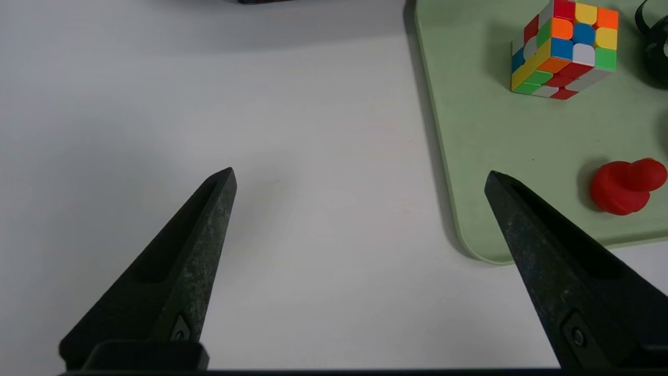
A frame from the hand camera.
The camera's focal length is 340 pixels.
Question: How far away from the viewer does the duck at 623,186 sit?
Answer: around 10.9 inches

Question: From the camera, how far is the cube at 566,49?
Answer: around 10.3 inches

Question: How far into the scene is the point at 219,349, counting from the camera?
Answer: around 10.1 inches

Question: Now find how far the point at 285,354 is from the point at 259,110.
Answer: around 7.9 inches

